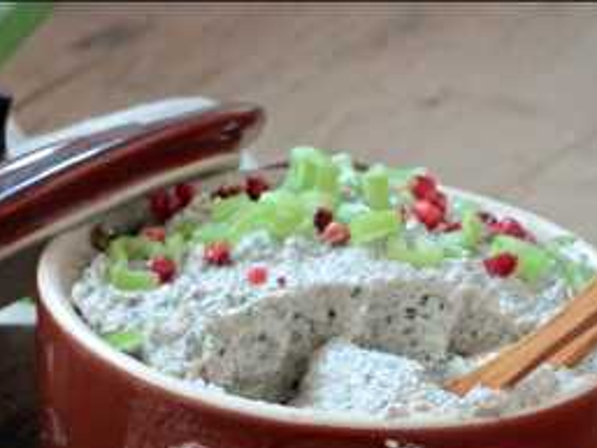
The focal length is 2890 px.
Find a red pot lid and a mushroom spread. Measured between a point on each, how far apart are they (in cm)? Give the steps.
Red pot lid: at (3, 230), depth ≈ 51.0 cm
Mushroom spread: at (333, 288), depth ≈ 48.4 cm
Gap across the image ≈ 5.8 cm
Depth gap = 51.0 − 48.4 = 2.6 cm
Straight-line distance = √(gap across the image² + depth gap²) = √(5.8² + 2.6²) = 6.4 cm
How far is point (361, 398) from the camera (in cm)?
47.0
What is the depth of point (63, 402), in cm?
50.1
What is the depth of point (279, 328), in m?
0.48
